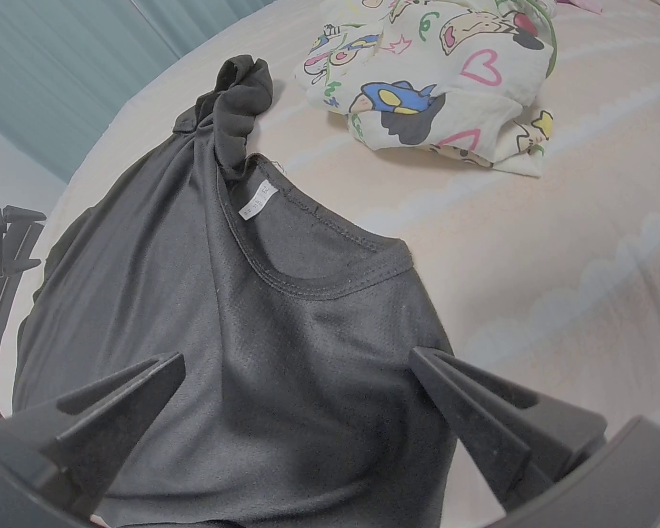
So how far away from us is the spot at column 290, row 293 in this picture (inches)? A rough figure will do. 5
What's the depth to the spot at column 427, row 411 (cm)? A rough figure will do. 9
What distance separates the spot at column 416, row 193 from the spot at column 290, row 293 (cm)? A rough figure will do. 9
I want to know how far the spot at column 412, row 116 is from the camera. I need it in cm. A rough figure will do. 11
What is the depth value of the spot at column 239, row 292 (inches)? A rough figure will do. 5
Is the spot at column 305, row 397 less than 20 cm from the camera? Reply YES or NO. YES.
